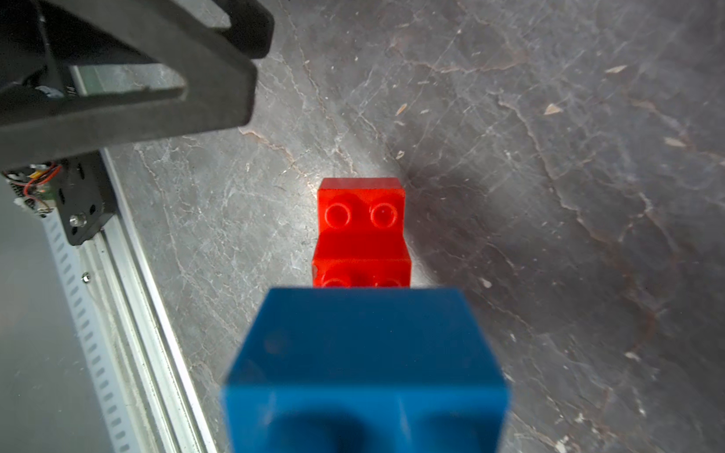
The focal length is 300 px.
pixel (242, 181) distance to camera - 7.6 inches.
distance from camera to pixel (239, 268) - 7.8 inches.
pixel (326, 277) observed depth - 4.0 inches.
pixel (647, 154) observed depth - 4.5 inches.
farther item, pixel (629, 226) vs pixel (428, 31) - Pixel (428, 31).
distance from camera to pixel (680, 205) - 4.4 inches.
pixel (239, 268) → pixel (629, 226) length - 8.1 inches.
